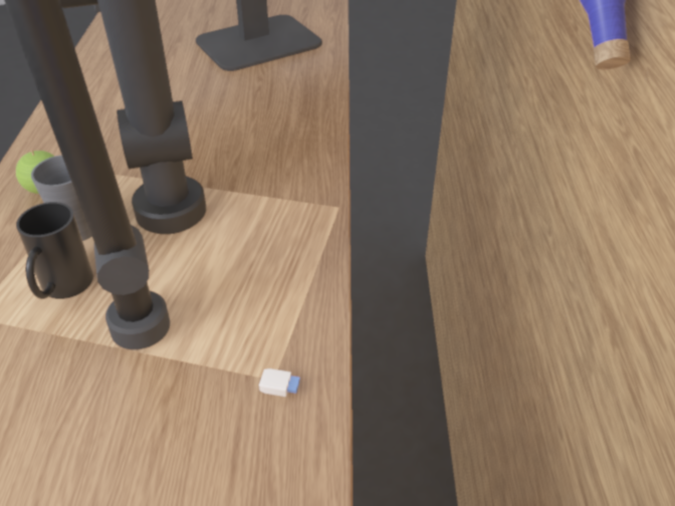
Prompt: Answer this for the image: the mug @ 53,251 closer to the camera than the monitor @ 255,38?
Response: yep

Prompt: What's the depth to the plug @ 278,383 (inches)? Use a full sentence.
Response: Along the camera's viewing axis, the plug @ 278,383 is 28.6 in out.

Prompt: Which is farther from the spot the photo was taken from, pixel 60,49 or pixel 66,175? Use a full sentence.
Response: For pixel 60,49 versus pixel 66,175, the deeper object is pixel 66,175.

